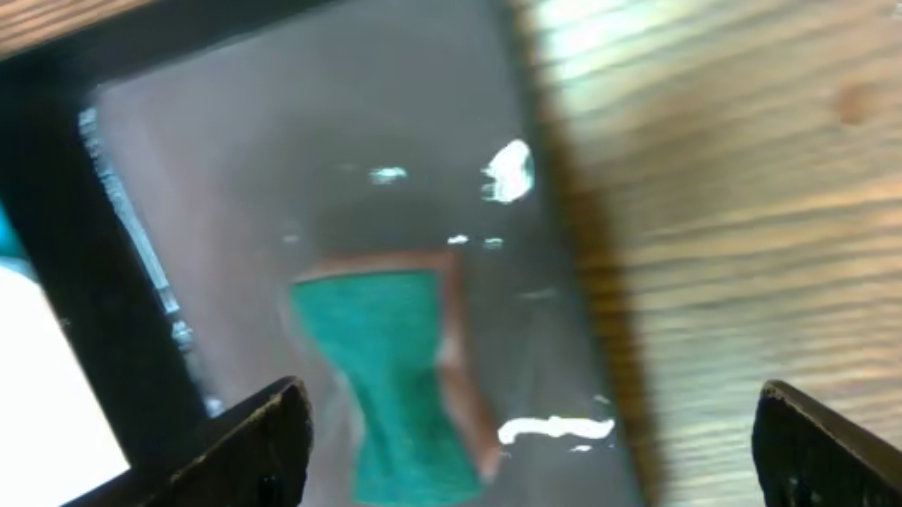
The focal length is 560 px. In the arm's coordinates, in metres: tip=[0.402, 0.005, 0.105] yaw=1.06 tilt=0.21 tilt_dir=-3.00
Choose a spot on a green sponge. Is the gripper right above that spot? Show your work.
Green sponge: pixel (369, 311)
Going straight down, the gripper lands at: (571, 226)
Error right in the picture ~ -0.066 m
Error up in the picture ~ -0.025 m
Picture right, in the arm's axes = (cos(yaw), sin(yaw)) = (cos(1.06), sin(1.06)) = (0.489, 0.872)
Picture up, in the arm's axes = (-sin(yaw), cos(yaw)) = (-0.872, 0.489)
Move = error right * picture right + error up * picture up = -0.066 * (0.489, 0.872) + (-0.025) * (-0.872, 0.489) = (-0.010, -0.070) m
New position = tip + move = (0.402, 0.005) + (-0.010, -0.070) = (0.392, -0.065) m
Length of the move = sqrt((-0.010)**2 + (-0.070)**2) = 0.071 m
Lined up (within 0.02 m)? 0.071 >= 0.02, so no
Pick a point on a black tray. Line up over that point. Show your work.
Black tray: pixel (62, 190)
Going straight down, the gripper lands at: (571, 226)
Error right in the picture ~ -0.189 m
Error up in the picture ~ 0.010 m
Picture right, in the arm's axes = (cos(yaw), sin(yaw)) = (cos(1.06), sin(1.06)) = (0.489, 0.872)
Picture up, in the arm's axes = (-sin(yaw), cos(yaw)) = (-0.872, 0.489)
Move = error right * picture right + error up * picture up = -0.189 * (0.489, 0.872) + 0.010 * (-0.872, 0.489) = (-0.101, -0.160) m
New position = tip + move = (0.402, 0.005) + (-0.101, -0.160) = (0.301, -0.155) m
Length of the move = sqrt((-0.101)**2 + (-0.160)**2) = 0.189 m
Lined up before moving (within 0.02 m)? 0.189 >= 0.02, so no
